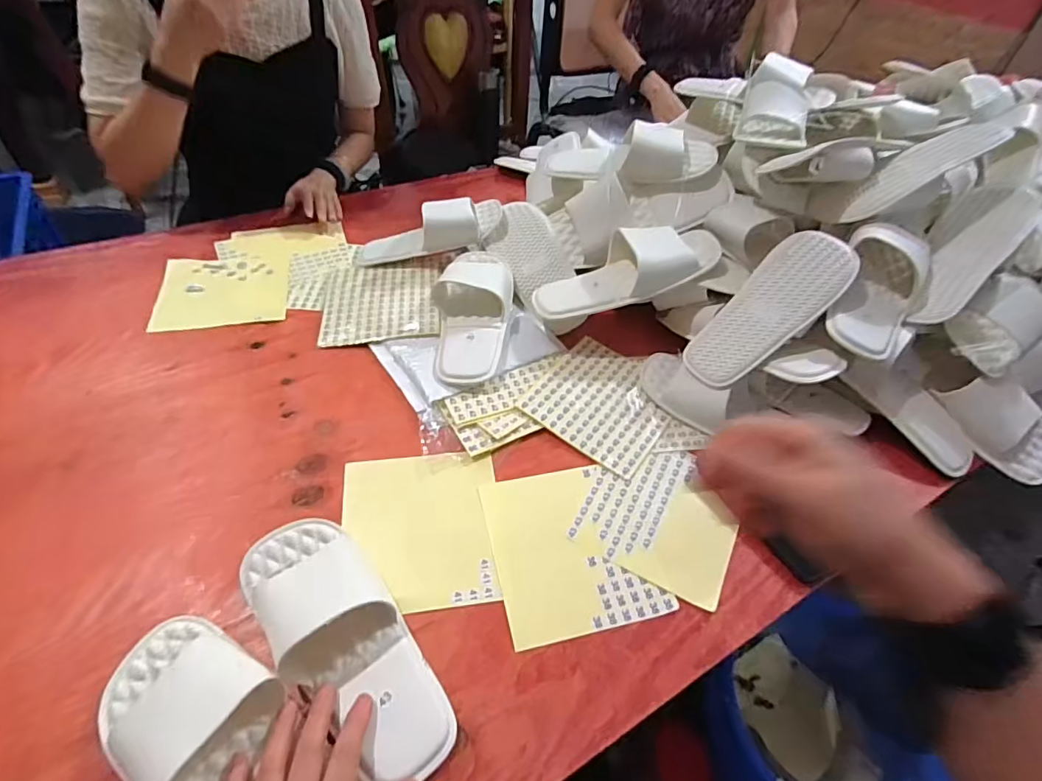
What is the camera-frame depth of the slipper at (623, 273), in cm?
69.6
